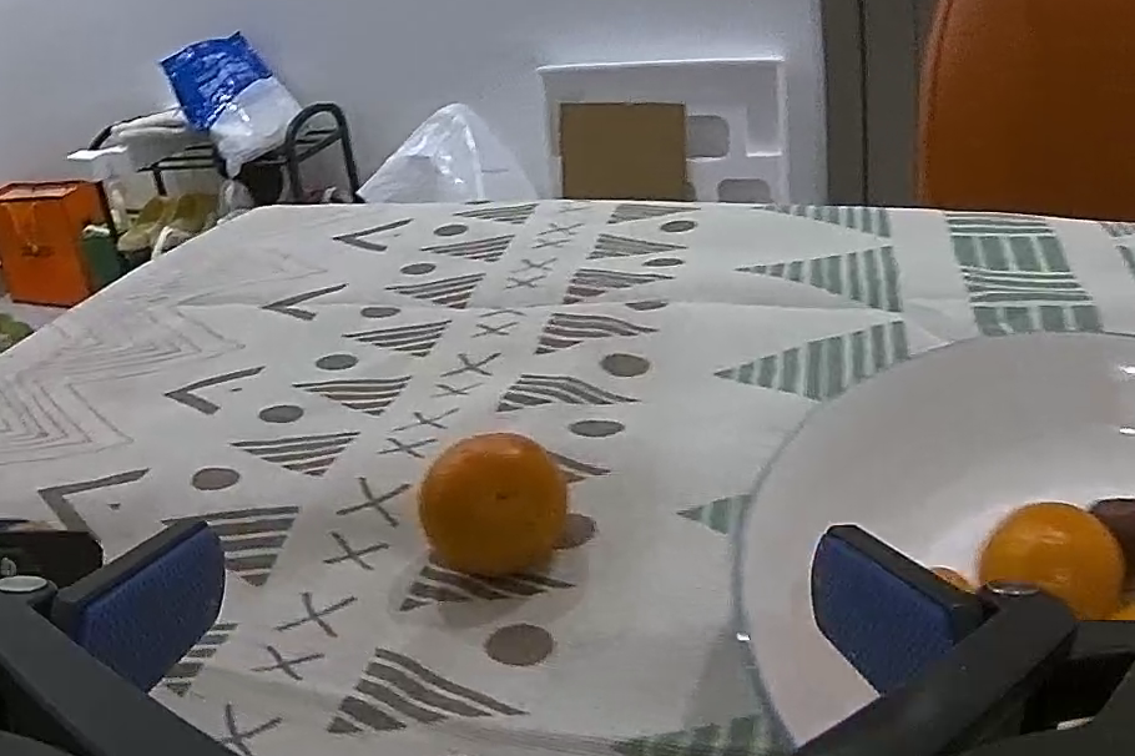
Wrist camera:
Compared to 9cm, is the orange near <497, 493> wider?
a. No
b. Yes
a. No
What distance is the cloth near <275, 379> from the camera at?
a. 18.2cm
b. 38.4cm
b. 38.4cm
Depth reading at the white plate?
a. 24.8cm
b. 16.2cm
a. 24.8cm
